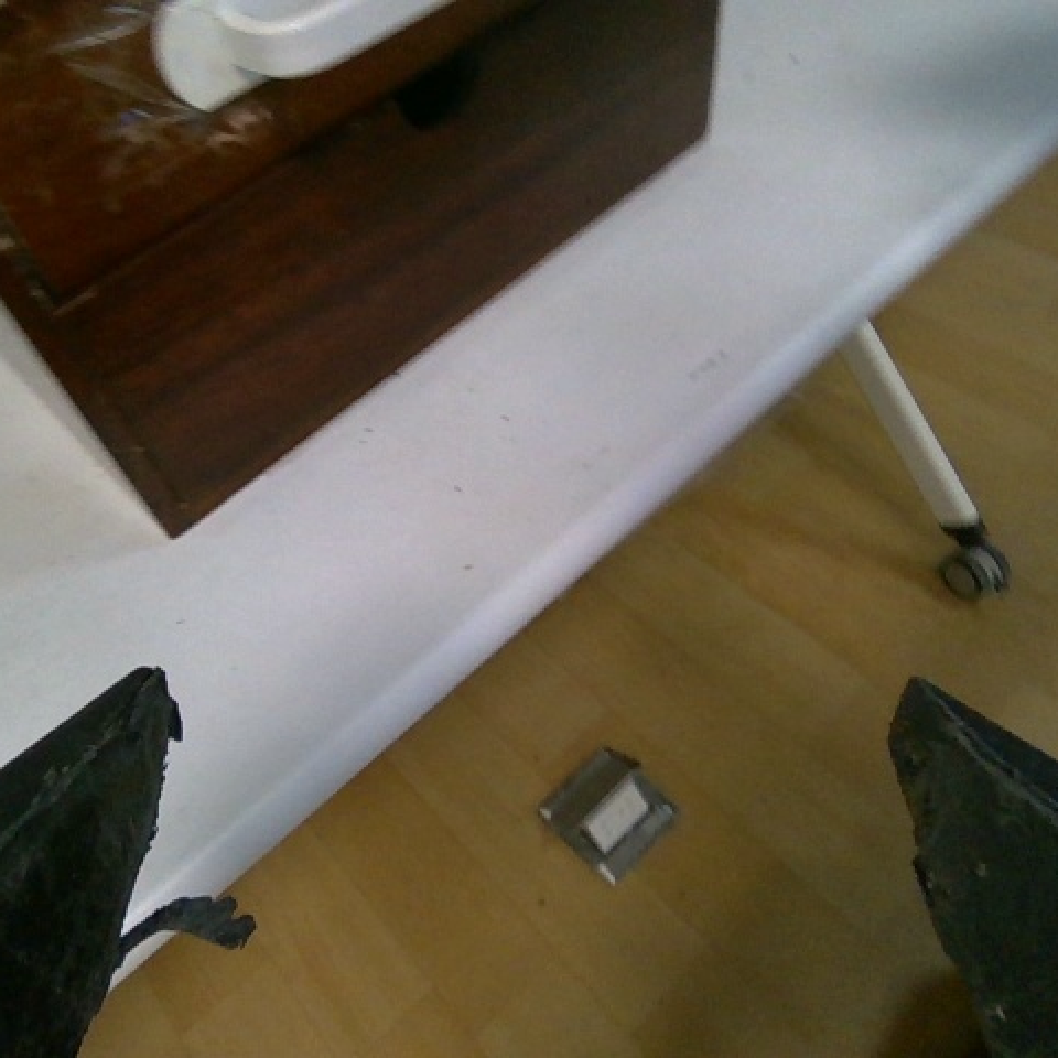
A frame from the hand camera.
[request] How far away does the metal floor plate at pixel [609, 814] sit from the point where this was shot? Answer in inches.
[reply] 41 in
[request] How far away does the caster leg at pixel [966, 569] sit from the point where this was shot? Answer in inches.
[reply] 45 in
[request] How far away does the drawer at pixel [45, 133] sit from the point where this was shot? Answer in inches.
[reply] 10 in
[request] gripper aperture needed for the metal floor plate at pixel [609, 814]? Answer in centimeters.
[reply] 12 cm
